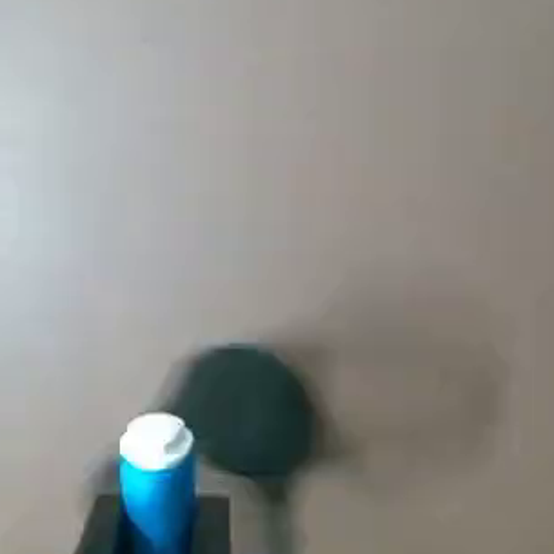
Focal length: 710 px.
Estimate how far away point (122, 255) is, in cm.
38.6
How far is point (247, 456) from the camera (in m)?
0.343
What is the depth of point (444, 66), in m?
0.299
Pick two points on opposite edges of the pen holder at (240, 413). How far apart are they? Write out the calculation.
Real span ≈ 8.3 cm
Edge pixels: (196, 356), (299, 468)
Apparent span = sqrt((299 - 196)^2 + (468 - 356)^2) = 152 px
